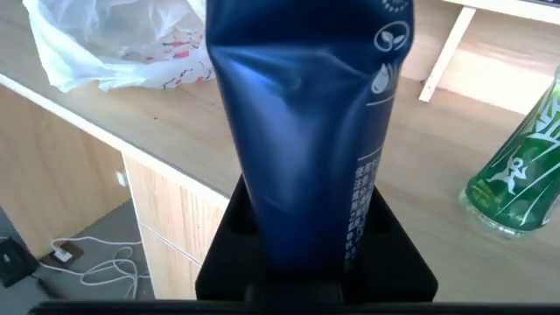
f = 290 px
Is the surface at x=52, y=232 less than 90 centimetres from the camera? No
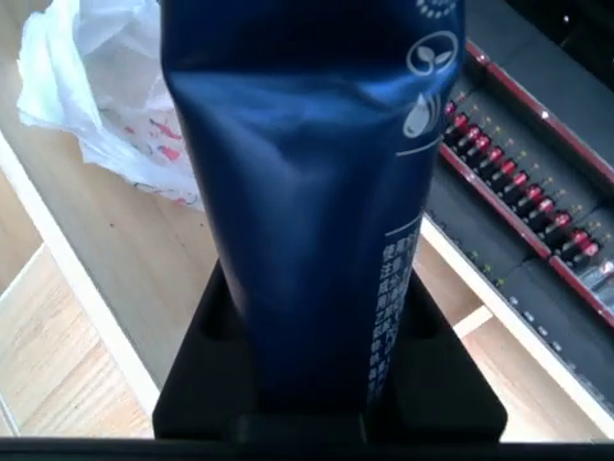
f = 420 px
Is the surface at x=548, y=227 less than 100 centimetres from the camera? No
